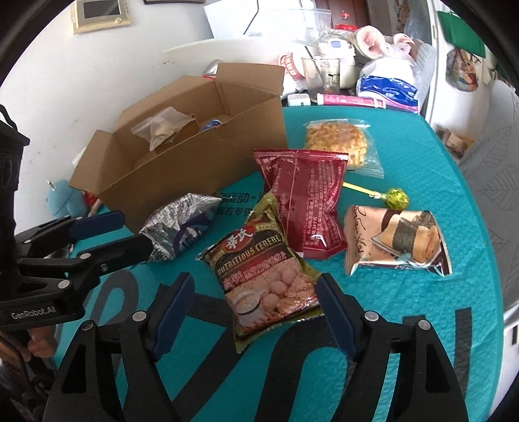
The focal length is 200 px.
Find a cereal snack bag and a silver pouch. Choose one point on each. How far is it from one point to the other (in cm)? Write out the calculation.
Cereal snack bag: pixel (266, 276), depth ≈ 12.3 cm
Silver pouch: pixel (179, 224), depth ≈ 18.1 cm
Difference in the image plane ≈ 8.5 cm
Depth difference = 18.1 - 12.3 = 5.8 cm
Distance = sqrt(difference in the image plane^2 + depth difference^2) = sqrt(8.5^2 + 5.8^2) = 10.3 cm
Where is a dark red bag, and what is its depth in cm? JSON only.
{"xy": [305, 198], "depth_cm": 16.4}
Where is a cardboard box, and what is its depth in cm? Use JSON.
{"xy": [201, 155], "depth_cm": 19.4}
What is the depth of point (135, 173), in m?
0.17
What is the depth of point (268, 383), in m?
0.11
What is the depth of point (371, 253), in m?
0.13
